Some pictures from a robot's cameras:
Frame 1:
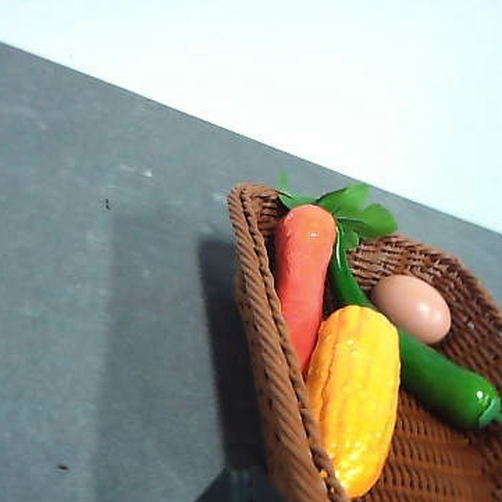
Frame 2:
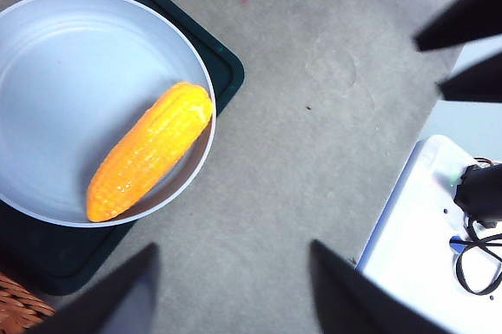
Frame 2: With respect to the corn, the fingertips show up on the right side of the frame.
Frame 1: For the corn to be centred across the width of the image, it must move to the left.
